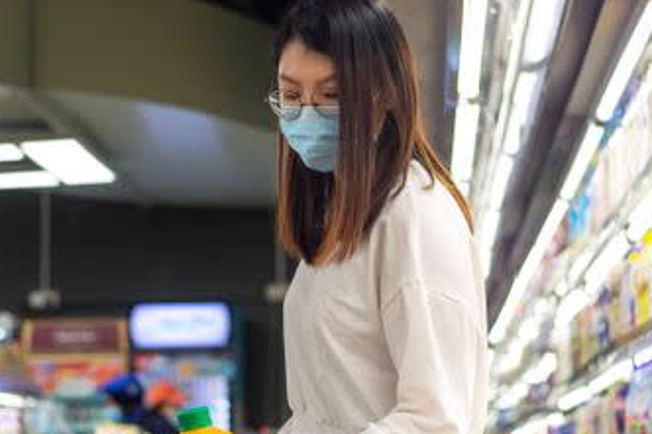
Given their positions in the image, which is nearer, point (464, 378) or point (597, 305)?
point (464, 378)

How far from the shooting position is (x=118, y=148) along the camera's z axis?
37.2 ft

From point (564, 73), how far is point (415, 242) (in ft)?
9.67

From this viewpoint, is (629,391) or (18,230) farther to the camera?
(18,230)

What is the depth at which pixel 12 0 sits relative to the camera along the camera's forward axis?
960cm

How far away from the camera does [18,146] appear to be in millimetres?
9778

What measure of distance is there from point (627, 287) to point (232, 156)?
24.5ft

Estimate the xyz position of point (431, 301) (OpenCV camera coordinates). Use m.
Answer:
(0.12, 0.10, 1.81)

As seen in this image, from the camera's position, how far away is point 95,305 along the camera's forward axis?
45.8ft

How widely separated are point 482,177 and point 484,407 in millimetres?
3588

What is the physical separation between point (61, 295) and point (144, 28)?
466 cm

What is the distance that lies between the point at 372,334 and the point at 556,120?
347cm

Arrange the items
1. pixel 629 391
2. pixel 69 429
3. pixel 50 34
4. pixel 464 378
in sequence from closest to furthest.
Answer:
pixel 464 378 < pixel 629 391 < pixel 50 34 < pixel 69 429

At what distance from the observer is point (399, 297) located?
180 cm

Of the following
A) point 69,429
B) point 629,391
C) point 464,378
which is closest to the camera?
point 464,378

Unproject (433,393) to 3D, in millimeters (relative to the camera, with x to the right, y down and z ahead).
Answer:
(123, 203, 1756)

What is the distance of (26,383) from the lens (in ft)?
31.5

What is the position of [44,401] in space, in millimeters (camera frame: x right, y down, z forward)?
(-2018, 1322, 10988)

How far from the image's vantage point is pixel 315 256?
1.97 m

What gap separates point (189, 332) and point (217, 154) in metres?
2.69

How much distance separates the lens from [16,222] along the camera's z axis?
1408cm

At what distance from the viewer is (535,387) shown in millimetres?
7715

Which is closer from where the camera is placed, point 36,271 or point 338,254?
point 338,254
